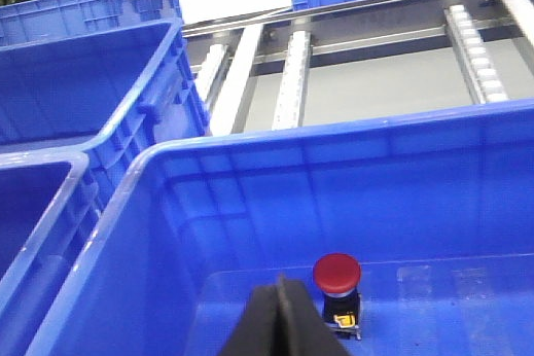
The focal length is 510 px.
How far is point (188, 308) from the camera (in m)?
0.485
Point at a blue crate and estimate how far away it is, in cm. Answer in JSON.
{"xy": [97, 9], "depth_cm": 147.1}
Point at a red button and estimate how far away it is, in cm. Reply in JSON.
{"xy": [336, 271], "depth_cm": 40.4}
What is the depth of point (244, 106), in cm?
85.2
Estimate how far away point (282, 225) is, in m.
0.476
